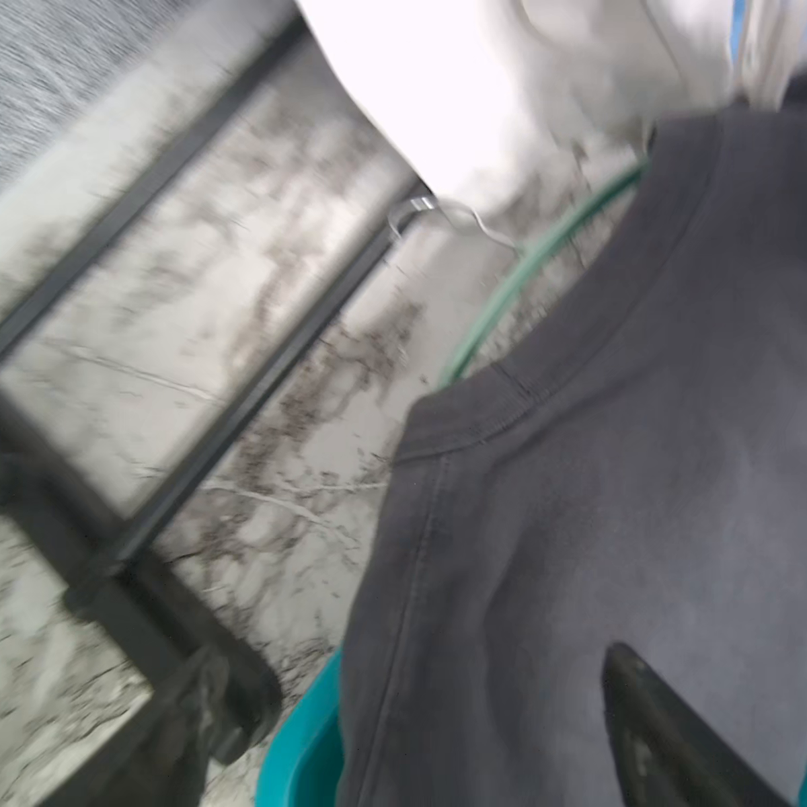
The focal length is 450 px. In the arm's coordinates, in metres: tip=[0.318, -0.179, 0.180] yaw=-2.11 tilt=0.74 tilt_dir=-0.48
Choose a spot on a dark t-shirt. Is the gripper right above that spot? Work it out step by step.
Dark t-shirt: pixel (686, 453)
Spot straight below the gripper: (420, 591)
Error right in the picture ~ 0.089 m
Error up in the picture ~ 0.050 m
Picture right, in the arm's axes = (cos(yaw), sin(yaw)) = (cos(-2.11), sin(-2.11)) = (-0.513, -0.858)
Picture up, in the arm's axes = (-sin(yaw), cos(yaw)) = (0.858, -0.513)
Move = error right * picture right + error up * picture up = 0.089 * (-0.513, -0.858) + 0.050 * (0.858, -0.513) = (-0.003, -0.102) m
Target = tip + move = (0.318, -0.179) + (-0.003, -0.102) = (0.315, -0.281) m
Distance to move = sqrt((-0.003)**2 + (-0.102)**2) = 0.102 m
Lined up (within 0.02 m)? 0.102 >= 0.02, so no
